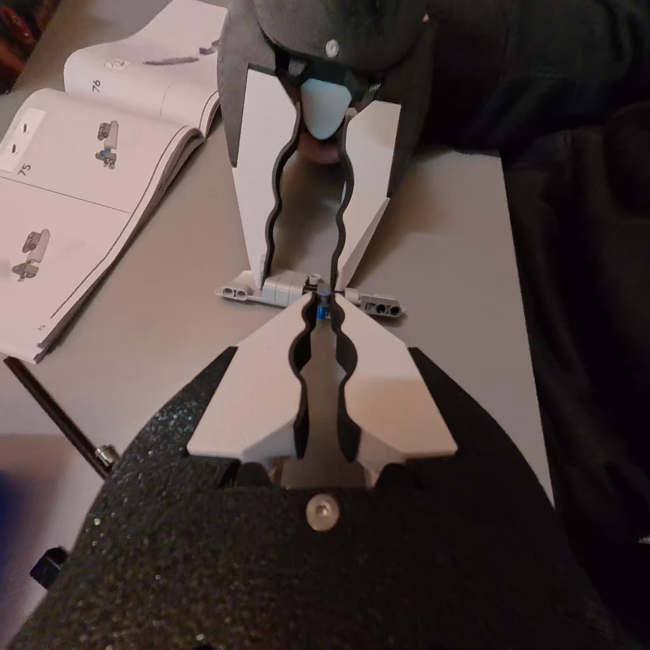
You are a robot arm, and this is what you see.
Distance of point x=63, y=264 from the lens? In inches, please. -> about 6.8 in
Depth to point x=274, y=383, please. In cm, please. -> about 8.2 cm
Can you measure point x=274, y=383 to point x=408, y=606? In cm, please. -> about 5.6 cm
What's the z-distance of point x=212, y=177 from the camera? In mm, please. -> about 209 mm
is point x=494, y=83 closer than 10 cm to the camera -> no
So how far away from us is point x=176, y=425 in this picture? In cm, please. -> about 7.0 cm
